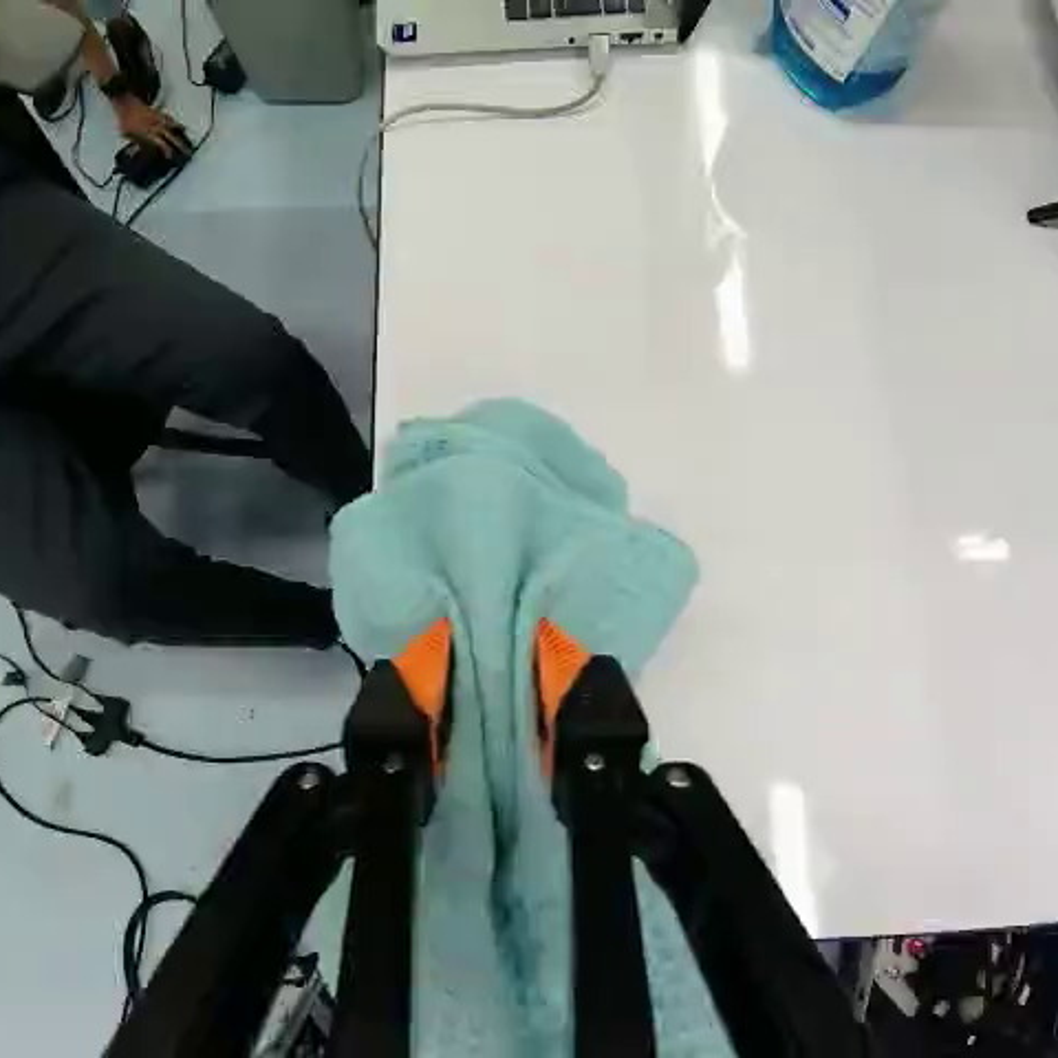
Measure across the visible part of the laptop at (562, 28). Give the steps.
Actual size: about 22.7 cm
Endpoints: (378, 28), (693, 28)
Size in pixels = 693 - 378 = 315 px
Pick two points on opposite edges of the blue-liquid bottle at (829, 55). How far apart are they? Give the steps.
Actual size: about 8.6 cm
Endpoints: (776, 55), (913, 55)
Size in pixels = 913 - 776 = 137 px
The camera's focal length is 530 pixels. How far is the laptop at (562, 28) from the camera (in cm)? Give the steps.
Depth = focal length * actual size / size in pixels = 530 * 22.7 / 315 = 38.2 cm
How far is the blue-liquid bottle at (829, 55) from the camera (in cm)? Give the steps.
Depth = focal length * actual size / size in pixels = 530 * 8.6 / 137 = 33.3 cm
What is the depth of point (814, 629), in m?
0.29
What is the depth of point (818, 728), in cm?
28.0
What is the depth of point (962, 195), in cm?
34.9
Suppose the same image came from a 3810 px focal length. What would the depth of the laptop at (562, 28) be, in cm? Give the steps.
Depth = focal length * actual size / size in pixels = 3810 * 22.7 / 315 = 274.6 cm
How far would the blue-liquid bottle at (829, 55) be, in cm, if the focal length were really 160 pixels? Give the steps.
Depth = focal length * actual size / size in pixels = 160 * 8.6 / 137 = 10.0 cm
